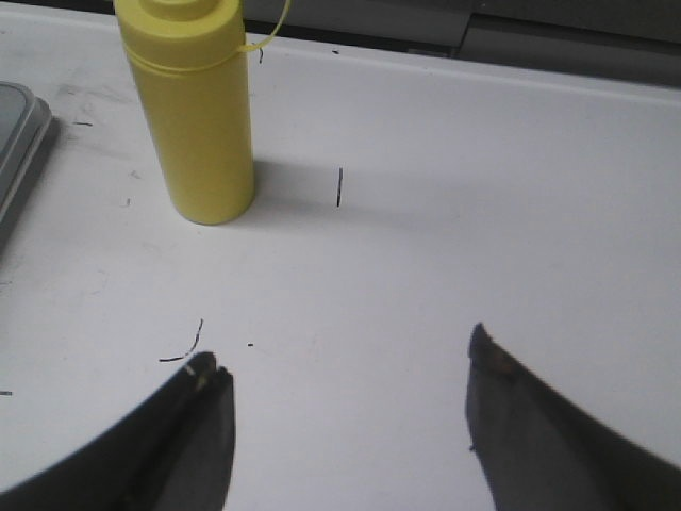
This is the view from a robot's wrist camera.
The approach depth from the fingertips to the bottle is about 17 centimetres.
Pointing the fingers straight at the bottle calls for a shift of 8 centimetres left and 7 centimetres up.
